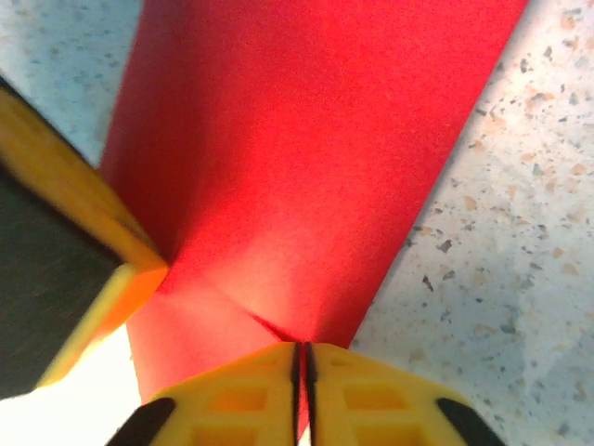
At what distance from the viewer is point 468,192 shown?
8.5 centimetres

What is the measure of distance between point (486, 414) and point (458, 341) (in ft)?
0.06

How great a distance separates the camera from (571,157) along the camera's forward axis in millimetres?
78

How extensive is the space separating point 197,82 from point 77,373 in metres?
0.11

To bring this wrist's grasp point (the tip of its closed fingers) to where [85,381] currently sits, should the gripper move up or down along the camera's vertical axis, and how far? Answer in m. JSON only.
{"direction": "down", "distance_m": 0.021}

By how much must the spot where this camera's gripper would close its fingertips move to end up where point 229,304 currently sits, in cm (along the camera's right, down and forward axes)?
(-2.2, -1.2, 1.4)

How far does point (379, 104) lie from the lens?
8.7 cm

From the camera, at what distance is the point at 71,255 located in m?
0.07

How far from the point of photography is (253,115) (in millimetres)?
97

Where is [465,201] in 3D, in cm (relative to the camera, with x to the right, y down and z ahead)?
(3.9, -0.6, 8.5)

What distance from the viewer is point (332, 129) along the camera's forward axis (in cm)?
9.1

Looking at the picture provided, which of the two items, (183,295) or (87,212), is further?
(183,295)

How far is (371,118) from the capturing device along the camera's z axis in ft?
0.29

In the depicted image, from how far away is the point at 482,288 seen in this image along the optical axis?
86mm

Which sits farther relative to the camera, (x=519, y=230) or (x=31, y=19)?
(x=31, y=19)

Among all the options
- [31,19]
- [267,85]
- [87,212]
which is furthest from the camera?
[31,19]

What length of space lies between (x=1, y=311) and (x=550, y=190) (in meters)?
0.11

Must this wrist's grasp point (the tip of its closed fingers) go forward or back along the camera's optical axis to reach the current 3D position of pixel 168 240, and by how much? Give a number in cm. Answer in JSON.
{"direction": "forward", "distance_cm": 1.8}

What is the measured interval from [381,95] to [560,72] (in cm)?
3.7

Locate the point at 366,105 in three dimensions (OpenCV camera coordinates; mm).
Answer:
(16, -29, 88)

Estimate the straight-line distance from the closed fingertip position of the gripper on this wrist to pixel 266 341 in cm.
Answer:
1.6

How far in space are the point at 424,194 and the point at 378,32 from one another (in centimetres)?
4.0

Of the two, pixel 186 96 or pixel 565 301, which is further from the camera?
pixel 186 96

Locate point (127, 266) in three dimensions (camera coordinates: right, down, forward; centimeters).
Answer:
(-3.5, 0.8, 7.5)

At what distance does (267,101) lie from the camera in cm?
9.5

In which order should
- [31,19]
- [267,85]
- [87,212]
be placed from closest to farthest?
[87,212]
[267,85]
[31,19]

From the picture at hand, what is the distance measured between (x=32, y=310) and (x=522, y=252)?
103mm
